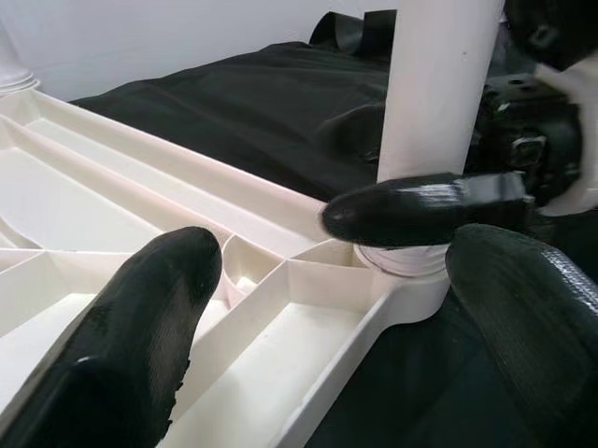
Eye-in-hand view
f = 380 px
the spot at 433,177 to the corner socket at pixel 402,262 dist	5.1 cm
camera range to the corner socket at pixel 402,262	18.2 cm
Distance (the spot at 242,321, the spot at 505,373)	12.0 cm
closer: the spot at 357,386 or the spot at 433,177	The spot at 433,177
